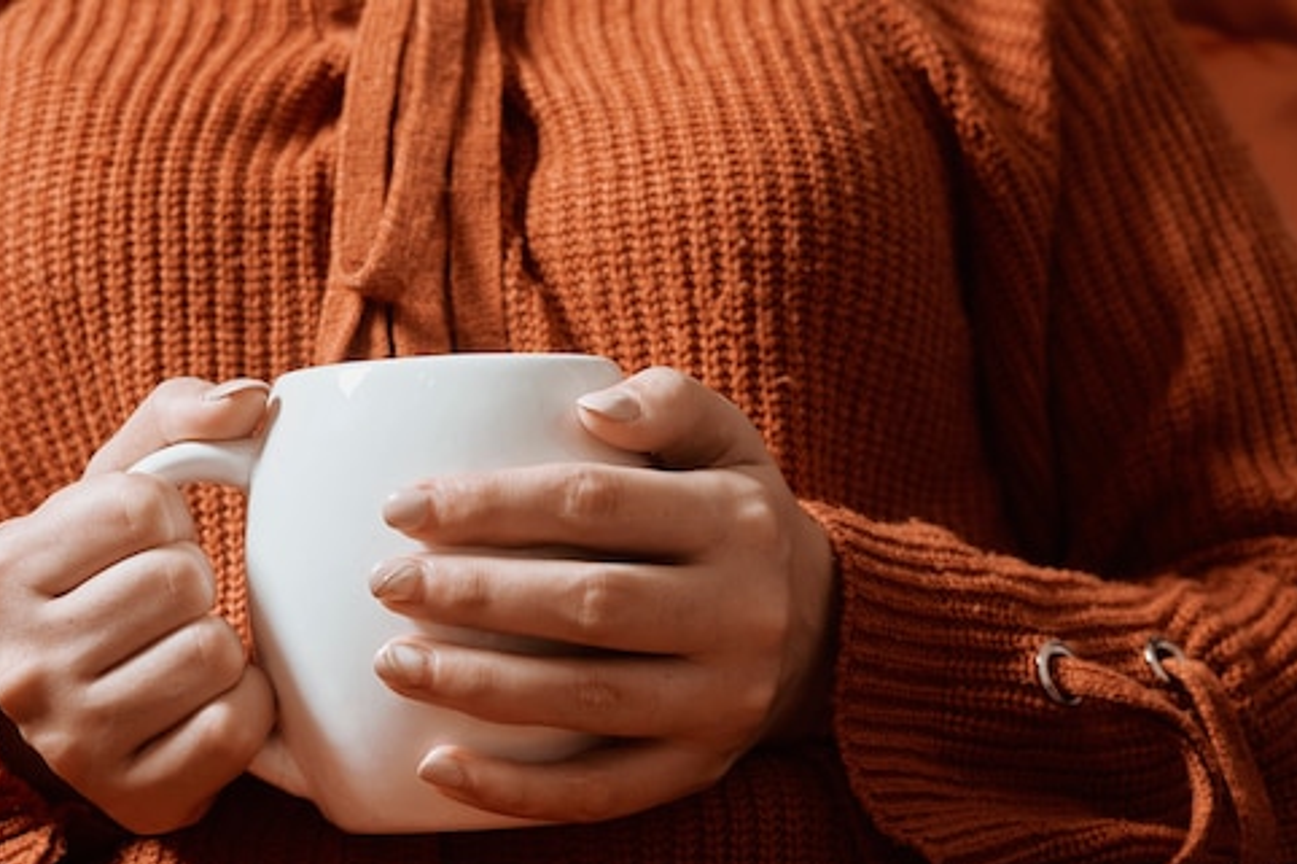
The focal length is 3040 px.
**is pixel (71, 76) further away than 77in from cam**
No.

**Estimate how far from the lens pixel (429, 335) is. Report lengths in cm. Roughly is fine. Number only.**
80

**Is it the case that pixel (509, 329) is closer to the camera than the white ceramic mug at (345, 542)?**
No.

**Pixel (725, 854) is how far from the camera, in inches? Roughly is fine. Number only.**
30

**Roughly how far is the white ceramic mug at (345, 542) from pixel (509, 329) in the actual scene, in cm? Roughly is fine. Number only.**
17

